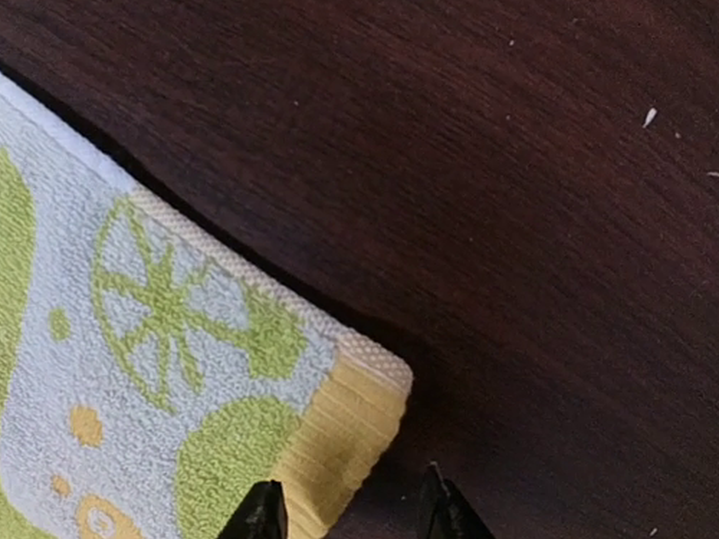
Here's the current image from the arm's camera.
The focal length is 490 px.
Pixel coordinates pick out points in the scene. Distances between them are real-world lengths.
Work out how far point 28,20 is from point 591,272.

155mm

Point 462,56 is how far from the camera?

94mm

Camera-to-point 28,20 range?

97mm

